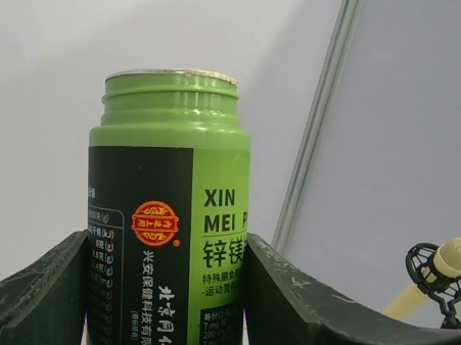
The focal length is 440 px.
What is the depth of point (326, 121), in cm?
104.3
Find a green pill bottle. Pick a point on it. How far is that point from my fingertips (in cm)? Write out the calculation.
Where the fingertips would meet: pixel (165, 243), depth ≈ 14.9 cm
Green pill bottle: pixel (168, 142), depth ≈ 11.2 cm
Ahead = object depth - fingertip depth = 11.2 - 14.9 = -3.7 cm
Right of the fingertips ≈ 0.1 cm
Down from the fingertips ≈ -3.0 cm
Total distance = √(ahead² + right² + down²) = √((-3.7)² + 0.1² + (-3.0)²) = 4.8 cm
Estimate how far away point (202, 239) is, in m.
0.115
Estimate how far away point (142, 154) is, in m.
0.113
